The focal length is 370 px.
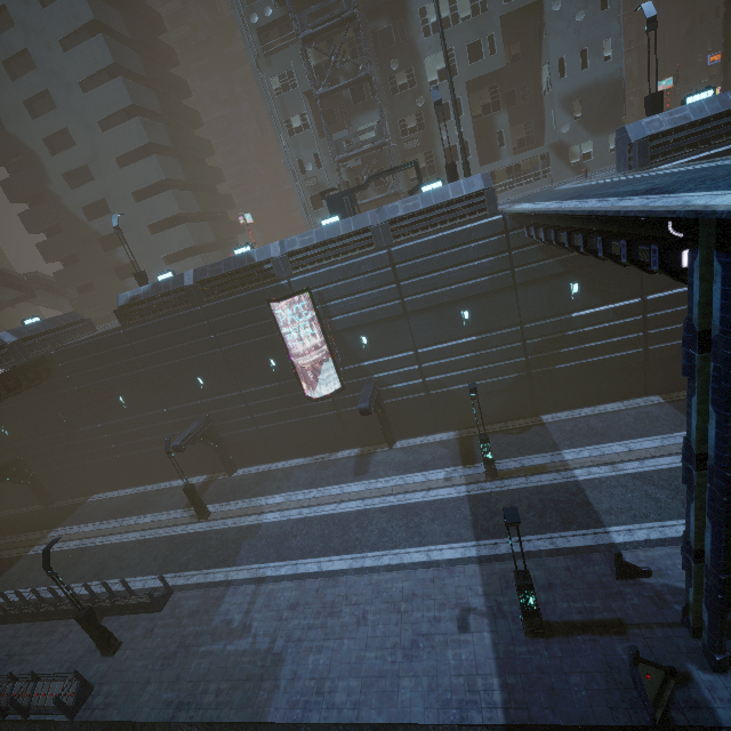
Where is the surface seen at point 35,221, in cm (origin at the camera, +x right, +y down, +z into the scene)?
(-3302, -1448, 3662)

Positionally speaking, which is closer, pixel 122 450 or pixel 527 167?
pixel 122 450

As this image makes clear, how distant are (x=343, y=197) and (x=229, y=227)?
2606 centimetres

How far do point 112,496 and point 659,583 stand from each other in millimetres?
34571

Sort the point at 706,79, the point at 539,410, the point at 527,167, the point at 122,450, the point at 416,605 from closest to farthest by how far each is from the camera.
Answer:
the point at 416,605 → the point at 539,410 → the point at 122,450 → the point at 527,167 → the point at 706,79

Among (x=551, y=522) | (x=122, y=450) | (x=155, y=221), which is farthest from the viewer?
(x=155, y=221)

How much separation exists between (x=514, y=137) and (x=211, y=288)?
29309 mm

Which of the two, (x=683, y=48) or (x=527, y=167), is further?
(x=683, y=48)

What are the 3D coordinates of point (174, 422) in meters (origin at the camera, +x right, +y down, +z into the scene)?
(-13.79, 4.08, 26.34)

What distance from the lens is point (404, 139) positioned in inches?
1172

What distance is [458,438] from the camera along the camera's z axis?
2264cm

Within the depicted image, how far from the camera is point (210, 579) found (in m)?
18.0

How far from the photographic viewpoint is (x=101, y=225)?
35938 mm

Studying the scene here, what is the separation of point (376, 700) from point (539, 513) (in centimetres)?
944

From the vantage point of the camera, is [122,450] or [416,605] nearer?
[416,605]

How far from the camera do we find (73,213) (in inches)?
1414

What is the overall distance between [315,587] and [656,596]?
12.4 m

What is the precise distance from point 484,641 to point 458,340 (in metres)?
13.9

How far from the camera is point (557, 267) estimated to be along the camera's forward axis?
18828 mm

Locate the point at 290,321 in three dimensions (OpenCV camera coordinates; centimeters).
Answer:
(-449, -264, 2194)

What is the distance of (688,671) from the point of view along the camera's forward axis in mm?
9945

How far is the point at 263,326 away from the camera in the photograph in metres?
22.3

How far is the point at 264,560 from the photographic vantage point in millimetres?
18156
